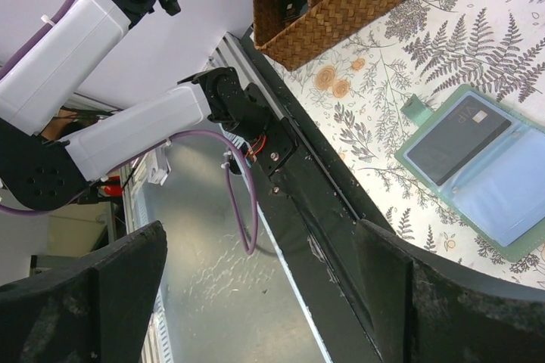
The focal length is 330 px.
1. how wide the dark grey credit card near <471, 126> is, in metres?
0.051 m
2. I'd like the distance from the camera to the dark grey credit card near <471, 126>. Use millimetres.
The dark grey credit card near <471, 126> sits about 324 mm away.
